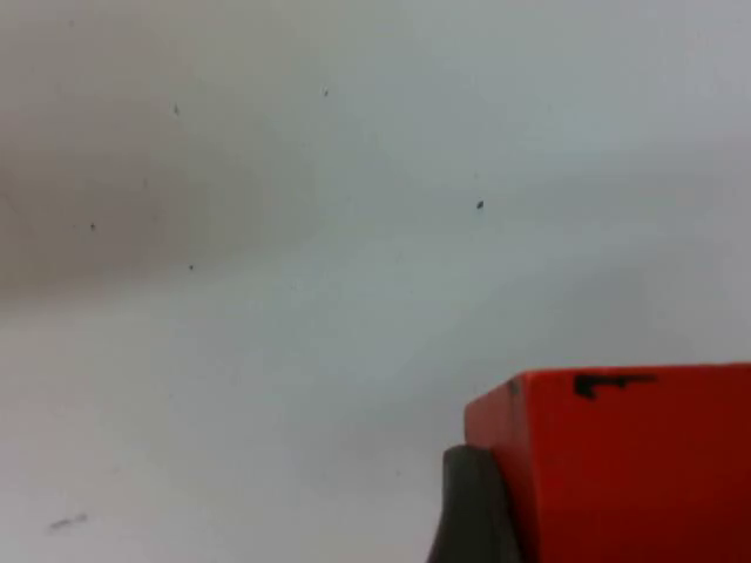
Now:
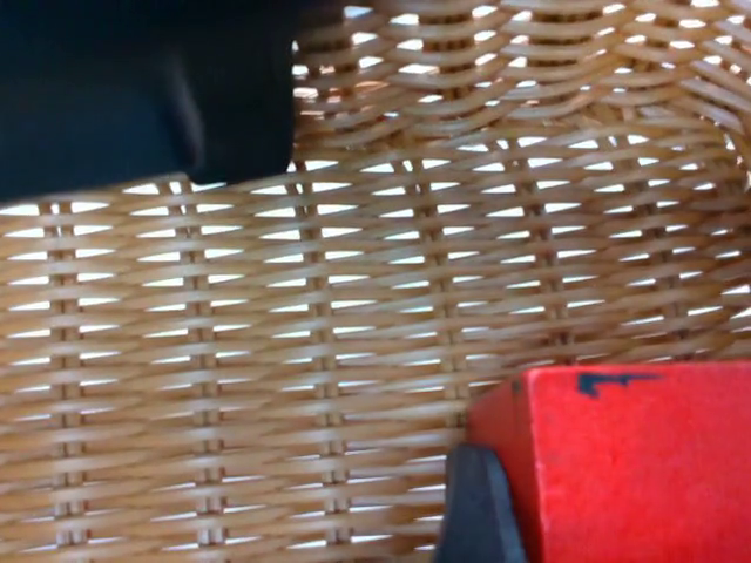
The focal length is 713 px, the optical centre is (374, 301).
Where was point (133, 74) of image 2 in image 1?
out of view
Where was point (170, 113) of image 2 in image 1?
out of view
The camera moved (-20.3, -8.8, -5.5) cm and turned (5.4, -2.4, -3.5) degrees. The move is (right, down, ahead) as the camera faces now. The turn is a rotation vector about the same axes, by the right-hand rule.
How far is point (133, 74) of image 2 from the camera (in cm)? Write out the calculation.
Match in image 1: out of view, so can't triangulate
Estimated depth ≈ 11.7 cm
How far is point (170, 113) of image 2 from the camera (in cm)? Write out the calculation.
Match in image 1: out of view, so can't triangulate
Estimated depth ≈ 12.5 cm
